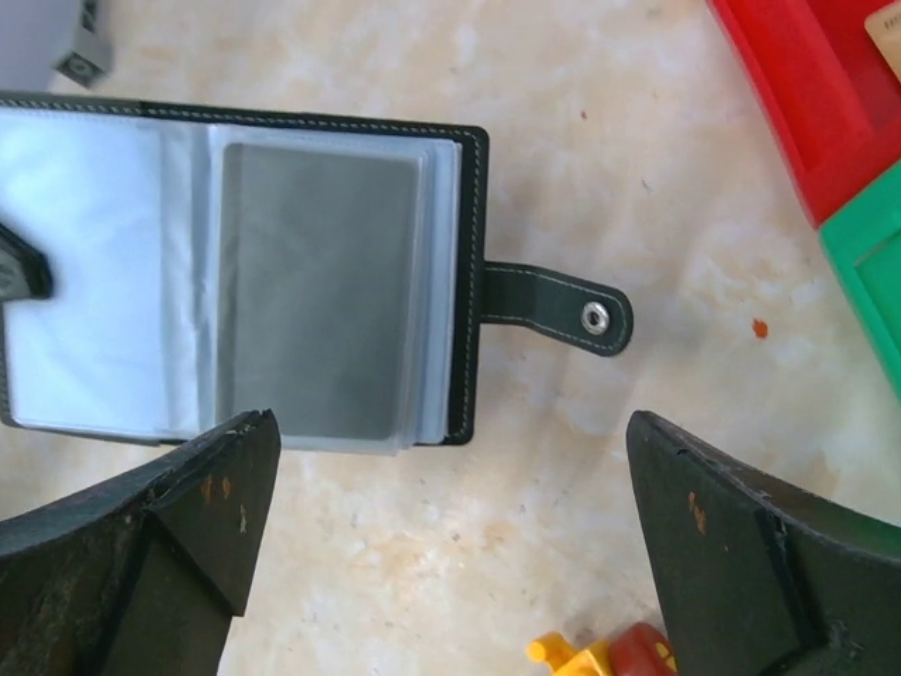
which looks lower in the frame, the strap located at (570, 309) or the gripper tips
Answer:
the gripper tips
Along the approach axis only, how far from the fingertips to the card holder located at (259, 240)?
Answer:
2.3 inches
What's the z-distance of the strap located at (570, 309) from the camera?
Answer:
7.3 inches
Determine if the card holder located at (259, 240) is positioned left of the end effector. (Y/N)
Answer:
Y
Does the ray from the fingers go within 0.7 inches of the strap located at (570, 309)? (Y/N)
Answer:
N
